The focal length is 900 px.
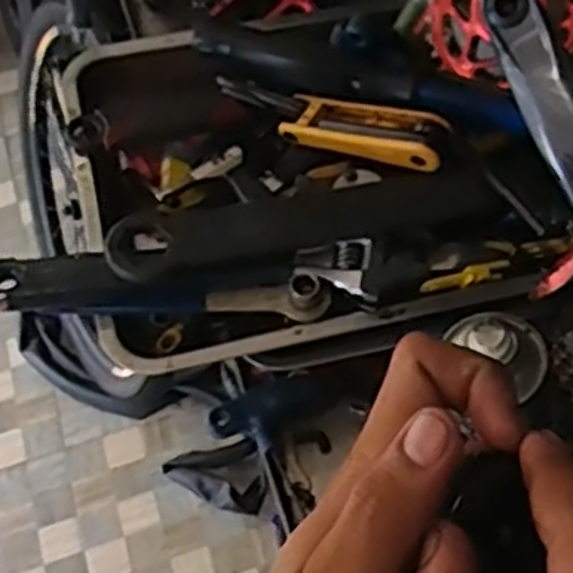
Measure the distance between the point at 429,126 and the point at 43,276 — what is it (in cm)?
28.0

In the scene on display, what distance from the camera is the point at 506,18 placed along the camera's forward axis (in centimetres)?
64.0

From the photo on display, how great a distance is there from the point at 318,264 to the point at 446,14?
0.710 feet

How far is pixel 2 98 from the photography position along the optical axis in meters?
2.211

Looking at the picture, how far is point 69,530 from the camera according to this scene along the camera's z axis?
1.565 meters

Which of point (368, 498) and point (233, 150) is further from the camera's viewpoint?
point (233, 150)

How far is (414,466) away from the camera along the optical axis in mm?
237

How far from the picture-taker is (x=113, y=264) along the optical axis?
1.963 feet

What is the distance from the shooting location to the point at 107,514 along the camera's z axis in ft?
5.170

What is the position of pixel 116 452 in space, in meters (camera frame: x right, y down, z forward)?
(-0.301, 0.301, 1.649)

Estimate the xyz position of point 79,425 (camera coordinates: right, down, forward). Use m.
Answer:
(-0.374, 0.257, 1.689)

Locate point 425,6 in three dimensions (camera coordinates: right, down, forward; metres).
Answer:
(0.105, -0.208, 0.682)

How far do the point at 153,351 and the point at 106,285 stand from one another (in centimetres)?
5.3

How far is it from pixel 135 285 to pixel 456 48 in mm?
296

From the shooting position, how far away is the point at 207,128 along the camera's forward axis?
0.701 metres

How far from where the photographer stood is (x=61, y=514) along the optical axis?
62.43 inches

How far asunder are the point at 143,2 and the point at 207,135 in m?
0.308

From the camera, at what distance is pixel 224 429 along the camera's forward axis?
0.643 meters

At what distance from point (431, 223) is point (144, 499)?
1.092 m
